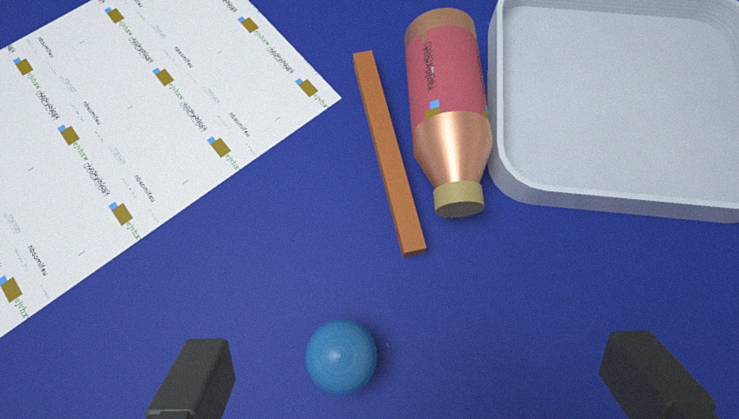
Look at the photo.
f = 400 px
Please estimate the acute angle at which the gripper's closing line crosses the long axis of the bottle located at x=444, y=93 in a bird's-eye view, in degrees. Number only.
89
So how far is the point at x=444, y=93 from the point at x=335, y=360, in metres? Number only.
0.166
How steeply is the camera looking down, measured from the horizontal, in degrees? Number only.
71
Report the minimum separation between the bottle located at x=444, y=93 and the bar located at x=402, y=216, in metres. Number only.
0.009
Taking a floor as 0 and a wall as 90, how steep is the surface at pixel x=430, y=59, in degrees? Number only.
30
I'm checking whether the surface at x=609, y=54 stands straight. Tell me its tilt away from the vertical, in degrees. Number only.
90
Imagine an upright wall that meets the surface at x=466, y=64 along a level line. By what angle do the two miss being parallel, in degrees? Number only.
67
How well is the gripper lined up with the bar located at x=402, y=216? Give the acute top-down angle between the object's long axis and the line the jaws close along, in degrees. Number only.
78
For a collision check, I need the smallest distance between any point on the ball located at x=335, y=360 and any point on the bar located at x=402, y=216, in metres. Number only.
0.051
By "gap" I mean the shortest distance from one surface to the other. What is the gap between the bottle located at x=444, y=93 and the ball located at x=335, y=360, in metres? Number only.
0.081
